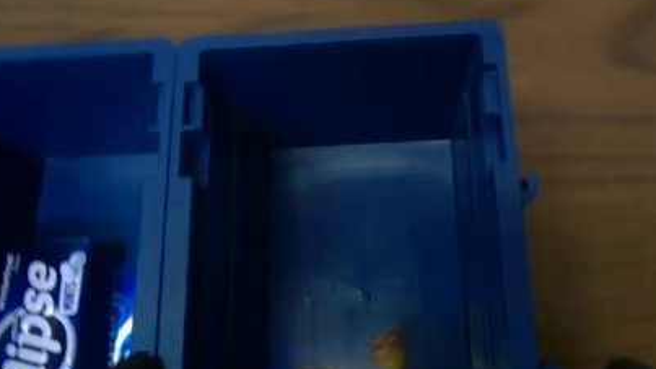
What depth does the camera see the point at <233, 343> at in cm? Round it. Say it as you would aloud. -> eighteen centimetres
What depth does the camera see the point at <459, 296> at in cm? Round it. Say it as you would aloud. -> twenty-one centimetres
What depth does the camera see the point at <52, 130> at in cm? Round it. Say it as you would aloud. -> twenty-two centimetres
